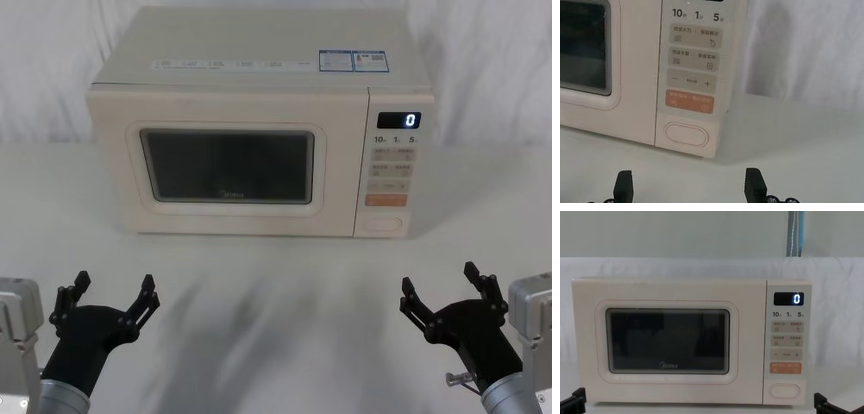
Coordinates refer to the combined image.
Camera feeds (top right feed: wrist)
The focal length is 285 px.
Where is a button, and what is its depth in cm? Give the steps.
Pixel: (686, 133)
Edge pixels: (664, 130), (707, 138)
Apparent size = √((707 − 664)² + (138 − 130)²) = 44 px
Physical size ≈ 5.6 cm
Depth = focal length × physical size ÷ apparent size = 285 × 5.6 ÷ 44 = 36.3 cm
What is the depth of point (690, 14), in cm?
30.4
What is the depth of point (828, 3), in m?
0.576
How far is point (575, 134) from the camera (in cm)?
41.1
